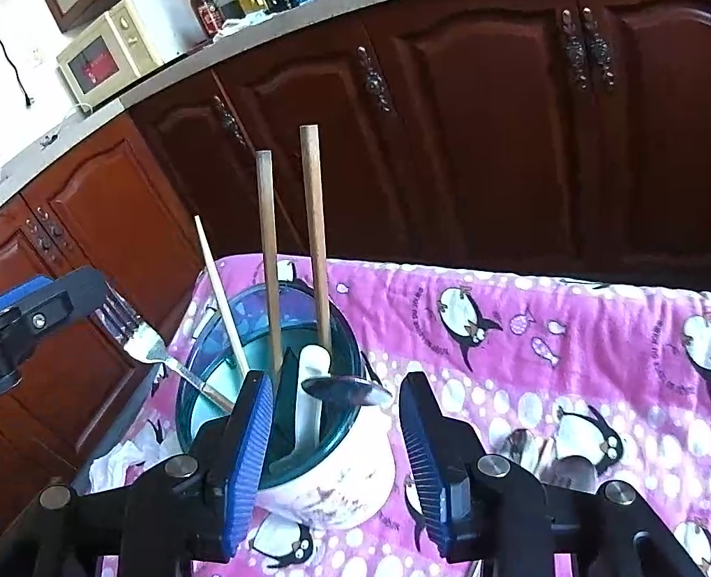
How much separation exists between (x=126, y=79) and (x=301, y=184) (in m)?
0.777

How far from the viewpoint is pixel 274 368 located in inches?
10.56

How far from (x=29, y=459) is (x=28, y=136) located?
1.137 metres

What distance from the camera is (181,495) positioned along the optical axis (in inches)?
2.92

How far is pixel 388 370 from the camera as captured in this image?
1.131ft

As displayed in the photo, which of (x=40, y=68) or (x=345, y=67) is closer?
(x=345, y=67)

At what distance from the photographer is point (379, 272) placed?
14.81 inches

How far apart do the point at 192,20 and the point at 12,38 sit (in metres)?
0.754

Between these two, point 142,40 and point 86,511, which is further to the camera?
point 142,40

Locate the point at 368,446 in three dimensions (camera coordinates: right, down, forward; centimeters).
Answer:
(0.8, 8.6, 22.5)

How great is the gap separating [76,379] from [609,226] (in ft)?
4.493

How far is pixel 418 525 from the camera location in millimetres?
250

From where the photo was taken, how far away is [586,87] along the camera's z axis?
2.042 feet

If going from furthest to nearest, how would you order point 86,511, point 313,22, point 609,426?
point 313,22 → point 609,426 → point 86,511

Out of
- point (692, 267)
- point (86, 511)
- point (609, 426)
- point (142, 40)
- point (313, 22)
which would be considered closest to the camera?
point (86, 511)

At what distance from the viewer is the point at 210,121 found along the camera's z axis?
99.0 centimetres

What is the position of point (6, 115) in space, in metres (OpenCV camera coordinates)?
(-1.259, -0.627, 1.084)

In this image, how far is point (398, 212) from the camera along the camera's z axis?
1.004m

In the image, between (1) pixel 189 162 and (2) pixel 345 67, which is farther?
(1) pixel 189 162

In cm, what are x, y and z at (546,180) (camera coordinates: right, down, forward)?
(39.0, -21.6, 79.4)

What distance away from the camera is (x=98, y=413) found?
103.7 cm

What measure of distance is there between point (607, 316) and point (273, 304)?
8.76 inches

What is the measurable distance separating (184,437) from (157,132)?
111.8 centimetres
